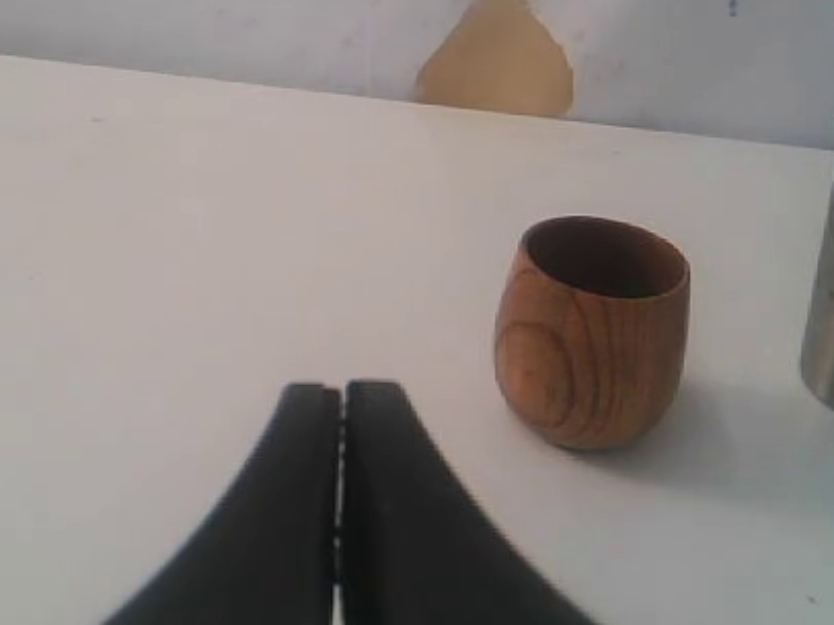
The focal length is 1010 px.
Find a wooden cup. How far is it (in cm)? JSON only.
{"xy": [596, 297], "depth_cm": 37.1}
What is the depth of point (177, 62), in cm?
79.2
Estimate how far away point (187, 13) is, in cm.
77.4
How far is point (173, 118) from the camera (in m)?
0.710
